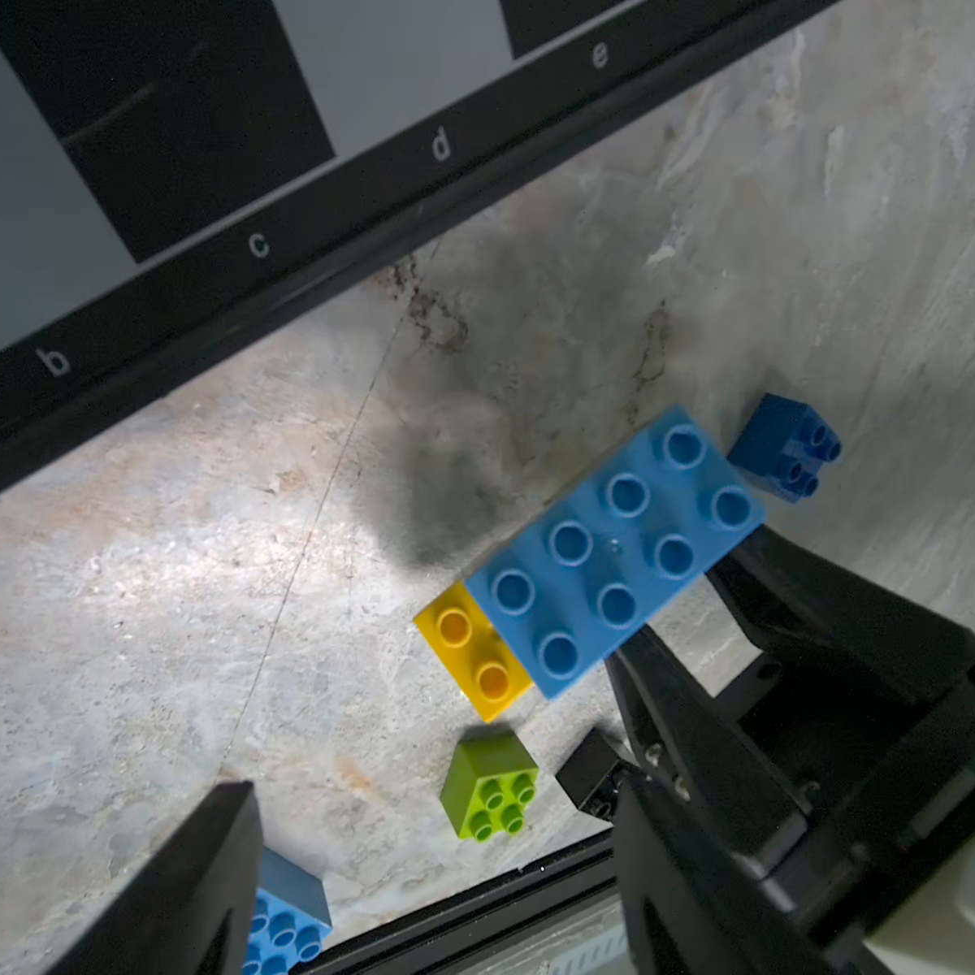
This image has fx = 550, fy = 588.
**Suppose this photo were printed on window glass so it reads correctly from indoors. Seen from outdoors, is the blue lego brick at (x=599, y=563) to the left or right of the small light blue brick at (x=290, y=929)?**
left

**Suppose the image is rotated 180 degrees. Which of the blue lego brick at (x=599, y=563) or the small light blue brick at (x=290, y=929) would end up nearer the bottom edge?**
the blue lego brick

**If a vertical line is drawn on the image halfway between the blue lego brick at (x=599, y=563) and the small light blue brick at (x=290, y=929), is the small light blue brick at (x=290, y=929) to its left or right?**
left

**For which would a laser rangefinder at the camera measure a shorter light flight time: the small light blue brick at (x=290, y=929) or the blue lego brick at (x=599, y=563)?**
the blue lego brick

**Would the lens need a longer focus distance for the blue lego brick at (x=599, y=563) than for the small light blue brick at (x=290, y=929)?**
no

